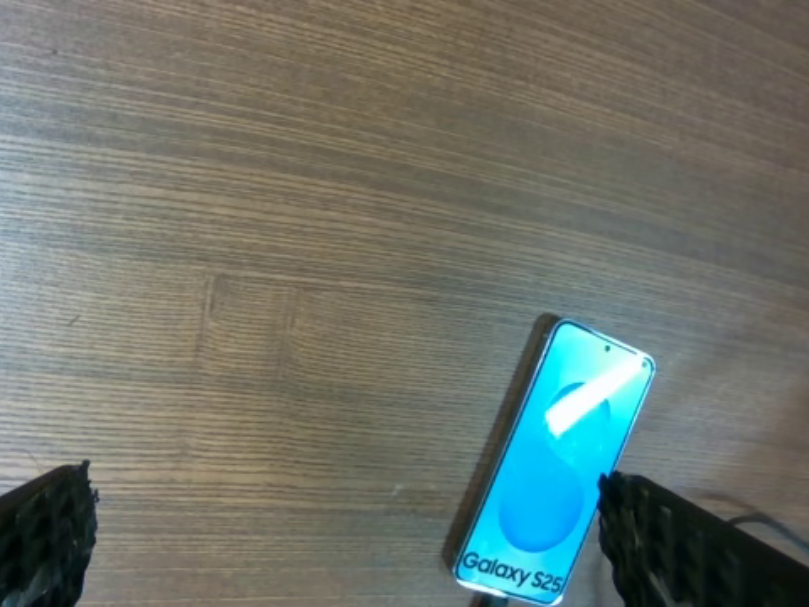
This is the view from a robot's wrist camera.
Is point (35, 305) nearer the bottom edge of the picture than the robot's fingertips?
no
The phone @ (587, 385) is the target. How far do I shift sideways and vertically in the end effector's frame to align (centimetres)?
12.1 centimetres to the right, then 9.2 centimetres down
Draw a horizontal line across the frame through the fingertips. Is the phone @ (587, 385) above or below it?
above
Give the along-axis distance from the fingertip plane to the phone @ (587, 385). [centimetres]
16.9 centimetres
